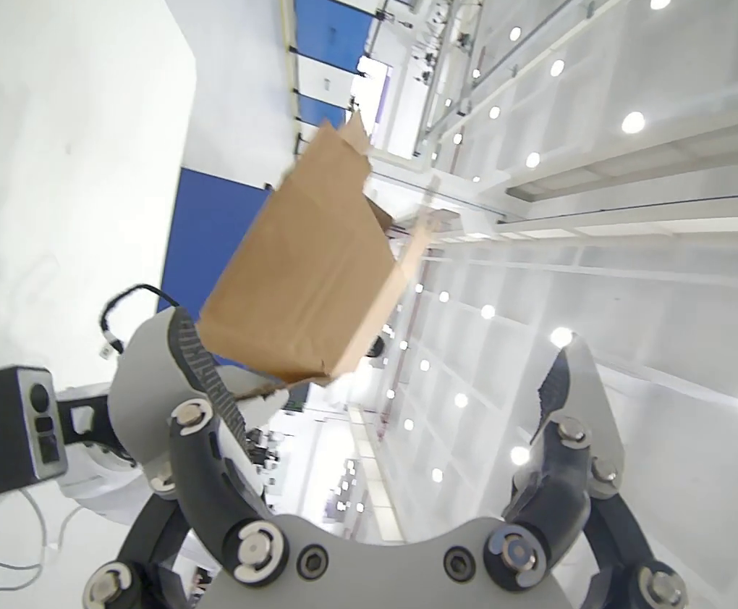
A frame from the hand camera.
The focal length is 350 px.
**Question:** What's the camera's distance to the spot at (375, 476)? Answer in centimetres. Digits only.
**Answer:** 728.1

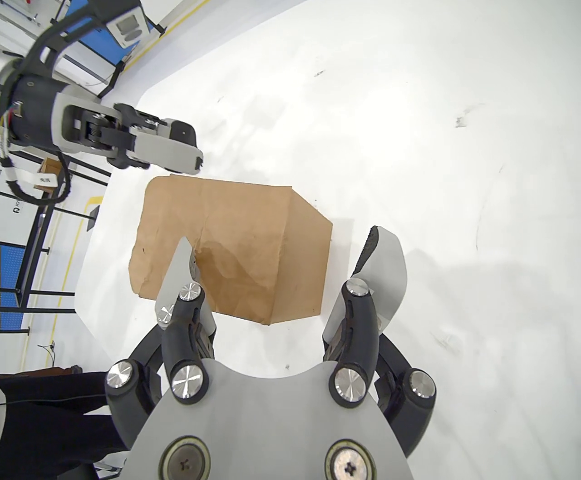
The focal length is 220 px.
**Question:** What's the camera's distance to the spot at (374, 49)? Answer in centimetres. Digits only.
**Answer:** 21.4

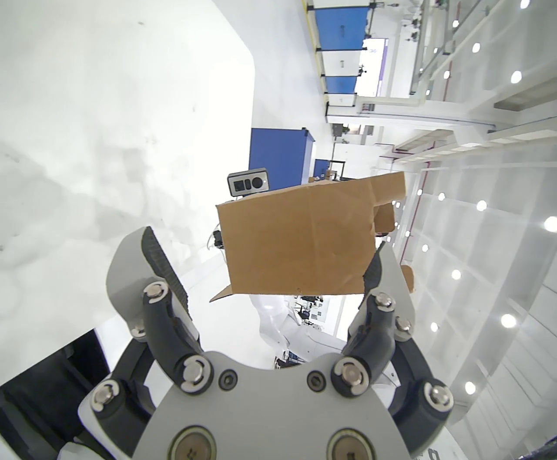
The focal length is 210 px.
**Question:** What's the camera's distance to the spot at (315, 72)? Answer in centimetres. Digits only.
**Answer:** 453.9

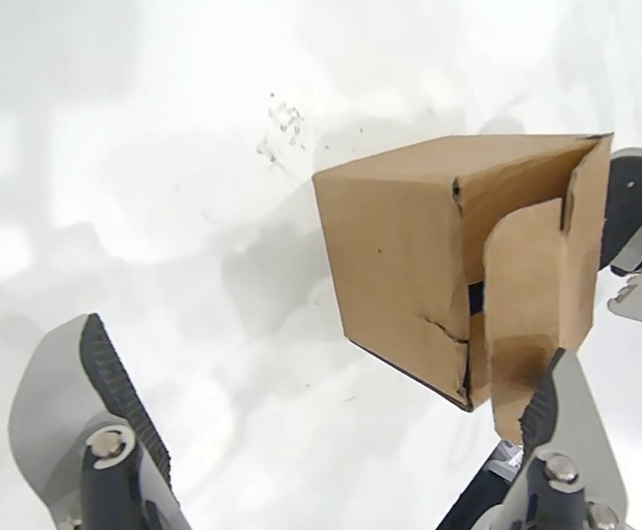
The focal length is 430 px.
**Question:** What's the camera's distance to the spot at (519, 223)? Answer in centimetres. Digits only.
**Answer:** 11.2

